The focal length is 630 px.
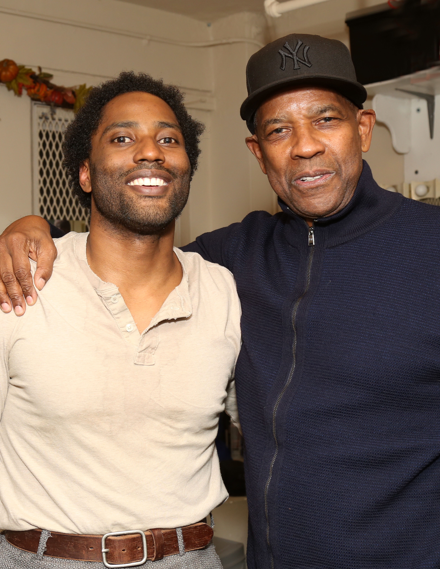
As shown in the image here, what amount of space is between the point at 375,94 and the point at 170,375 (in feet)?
6.03

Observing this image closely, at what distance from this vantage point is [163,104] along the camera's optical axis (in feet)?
5.39

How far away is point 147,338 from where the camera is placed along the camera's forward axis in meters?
1.39

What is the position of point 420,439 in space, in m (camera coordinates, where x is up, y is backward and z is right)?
(-0.32, -1.31, 0.42)

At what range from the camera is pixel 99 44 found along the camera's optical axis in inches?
137

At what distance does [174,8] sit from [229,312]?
2.73m

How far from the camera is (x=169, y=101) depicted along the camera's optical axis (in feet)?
5.75

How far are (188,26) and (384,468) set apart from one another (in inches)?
127

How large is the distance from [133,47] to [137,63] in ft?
0.31

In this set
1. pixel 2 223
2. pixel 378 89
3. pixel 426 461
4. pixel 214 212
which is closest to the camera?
pixel 426 461

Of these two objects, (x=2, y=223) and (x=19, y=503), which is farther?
(x=2, y=223)

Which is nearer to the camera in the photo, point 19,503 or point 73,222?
point 19,503

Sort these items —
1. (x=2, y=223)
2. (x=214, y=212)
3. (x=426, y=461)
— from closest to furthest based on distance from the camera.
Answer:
(x=426, y=461)
(x=2, y=223)
(x=214, y=212)

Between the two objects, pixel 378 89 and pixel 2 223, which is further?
pixel 2 223

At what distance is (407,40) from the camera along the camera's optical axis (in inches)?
99.0

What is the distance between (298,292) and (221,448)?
2208 mm

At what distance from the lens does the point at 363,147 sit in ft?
5.22

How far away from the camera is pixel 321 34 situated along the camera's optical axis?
3268 millimetres

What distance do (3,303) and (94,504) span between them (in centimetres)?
46

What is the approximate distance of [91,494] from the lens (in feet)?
4.28

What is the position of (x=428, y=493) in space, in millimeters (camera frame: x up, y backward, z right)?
(-435, -1308, 434)

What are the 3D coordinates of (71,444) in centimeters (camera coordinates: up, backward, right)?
(-33, -131, -31)

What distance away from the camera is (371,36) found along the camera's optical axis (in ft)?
8.77
